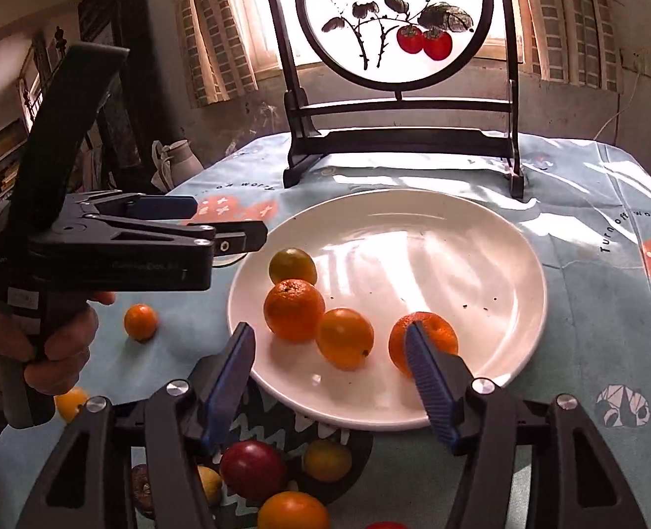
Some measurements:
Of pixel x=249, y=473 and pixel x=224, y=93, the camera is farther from pixel x=224, y=93.
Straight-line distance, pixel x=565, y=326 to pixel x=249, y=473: 234 millimetres.
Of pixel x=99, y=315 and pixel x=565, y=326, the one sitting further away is pixel x=99, y=315.
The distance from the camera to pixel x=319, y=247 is 312 millimetres.
